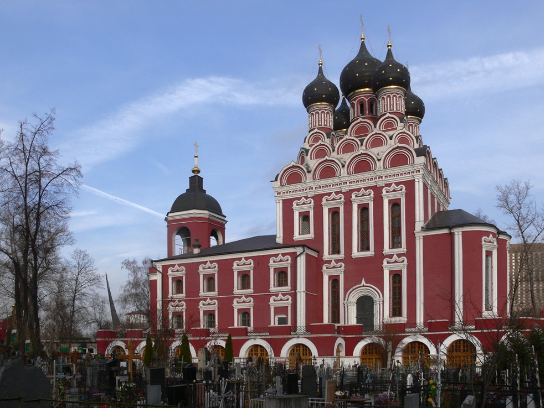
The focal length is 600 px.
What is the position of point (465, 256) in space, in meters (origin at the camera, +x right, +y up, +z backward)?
(9.00, -2.43, -27.86)

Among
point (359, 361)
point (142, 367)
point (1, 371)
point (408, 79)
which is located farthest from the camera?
point (408, 79)

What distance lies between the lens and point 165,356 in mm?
27154

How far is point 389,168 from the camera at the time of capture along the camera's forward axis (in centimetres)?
3078

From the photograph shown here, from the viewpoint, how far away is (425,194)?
1192 inches

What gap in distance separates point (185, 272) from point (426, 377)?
59.9 feet

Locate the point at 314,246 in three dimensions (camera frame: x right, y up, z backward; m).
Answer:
(2.27, -2.29, -32.13)

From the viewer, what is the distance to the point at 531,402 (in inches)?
456

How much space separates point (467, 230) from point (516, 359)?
15596 mm

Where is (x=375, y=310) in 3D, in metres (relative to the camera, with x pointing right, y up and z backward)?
(5.13, -5.31, -29.72)

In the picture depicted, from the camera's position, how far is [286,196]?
33.5 meters

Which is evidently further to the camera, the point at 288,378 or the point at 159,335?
the point at 159,335

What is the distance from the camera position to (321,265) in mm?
31829

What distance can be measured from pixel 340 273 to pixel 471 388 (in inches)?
743

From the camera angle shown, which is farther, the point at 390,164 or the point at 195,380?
the point at 390,164

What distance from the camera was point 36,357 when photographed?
70.1ft

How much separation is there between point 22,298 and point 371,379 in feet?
50.0

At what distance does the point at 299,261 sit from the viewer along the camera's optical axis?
30.8 metres

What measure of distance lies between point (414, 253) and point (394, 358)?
536cm

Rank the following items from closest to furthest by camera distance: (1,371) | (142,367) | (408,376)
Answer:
1. (1,371)
2. (408,376)
3. (142,367)

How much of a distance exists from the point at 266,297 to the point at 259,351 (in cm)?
293

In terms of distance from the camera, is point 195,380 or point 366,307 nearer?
point 195,380

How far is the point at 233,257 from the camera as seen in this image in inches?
1304
